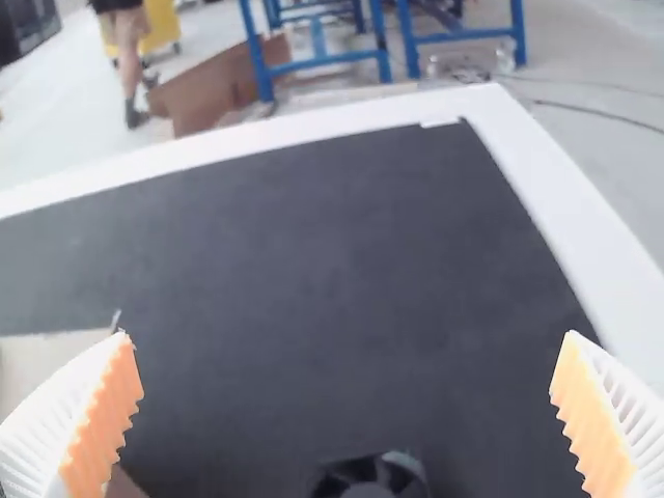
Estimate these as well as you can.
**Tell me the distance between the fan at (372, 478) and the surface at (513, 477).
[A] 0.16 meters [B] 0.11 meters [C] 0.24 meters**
[B] 0.11 meters

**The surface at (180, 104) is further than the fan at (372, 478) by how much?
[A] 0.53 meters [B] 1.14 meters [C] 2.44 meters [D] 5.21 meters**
[C] 2.44 meters

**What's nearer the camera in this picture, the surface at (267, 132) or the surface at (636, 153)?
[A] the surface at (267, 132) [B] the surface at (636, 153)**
[A] the surface at (267, 132)

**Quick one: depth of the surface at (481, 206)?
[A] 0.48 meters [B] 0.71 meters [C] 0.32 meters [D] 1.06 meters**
[B] 0.71 meters

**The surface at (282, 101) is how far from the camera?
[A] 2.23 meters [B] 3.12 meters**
[B] 3.12 meters

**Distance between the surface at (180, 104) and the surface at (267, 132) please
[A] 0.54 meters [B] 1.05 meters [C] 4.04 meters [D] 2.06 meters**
[D] 2.06 meters

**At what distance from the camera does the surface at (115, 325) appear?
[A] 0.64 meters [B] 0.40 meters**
[A] 0.64 meters

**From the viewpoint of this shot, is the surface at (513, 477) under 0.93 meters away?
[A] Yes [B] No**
[A] Yes

